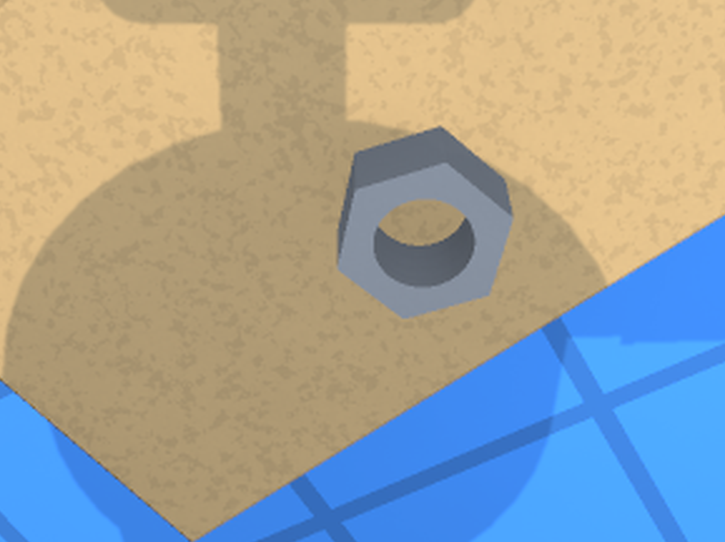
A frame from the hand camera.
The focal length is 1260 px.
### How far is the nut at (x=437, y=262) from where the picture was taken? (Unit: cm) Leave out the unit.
16.0

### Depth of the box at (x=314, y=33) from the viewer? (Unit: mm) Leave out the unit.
150

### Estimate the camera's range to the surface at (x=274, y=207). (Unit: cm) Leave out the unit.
16.2

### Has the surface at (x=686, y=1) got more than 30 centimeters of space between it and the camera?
no

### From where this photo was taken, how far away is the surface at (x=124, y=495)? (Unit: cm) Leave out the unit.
23.8

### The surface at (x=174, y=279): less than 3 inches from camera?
no

